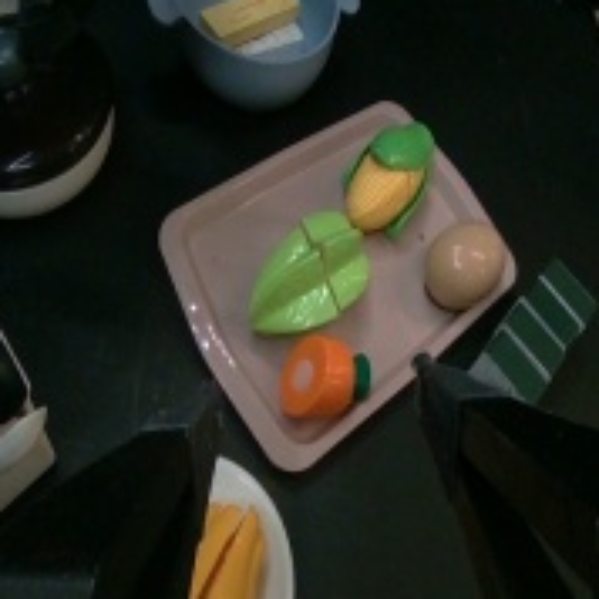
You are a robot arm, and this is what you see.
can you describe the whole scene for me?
a pinkish tray sits on a dark surface, holding a toy corn cob, a green starfruit-like piece, an orange carrot-like piece and a brown egg-shaped object. around it are a blue bowl with a yellow block inside, a white dish with yellow-orange pieces, and a dark rounded container with a pale base. dark gripper fingers reach in from the bottom of the picture.
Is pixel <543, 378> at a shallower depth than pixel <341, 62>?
Yes.
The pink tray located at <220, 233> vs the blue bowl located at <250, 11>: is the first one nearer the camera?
Yes.
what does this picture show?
it shows toy food on a pinkish tray on a dark surface, with a few dishes around it and a gripper in the foreground.
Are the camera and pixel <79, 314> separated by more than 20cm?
Yes.
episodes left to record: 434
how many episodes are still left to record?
434 episodes
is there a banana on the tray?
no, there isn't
